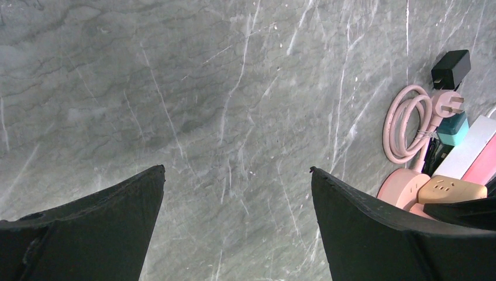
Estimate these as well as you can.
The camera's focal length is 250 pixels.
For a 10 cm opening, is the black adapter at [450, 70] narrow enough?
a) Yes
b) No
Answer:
a
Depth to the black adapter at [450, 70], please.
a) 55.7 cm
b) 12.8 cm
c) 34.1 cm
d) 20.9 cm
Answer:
c
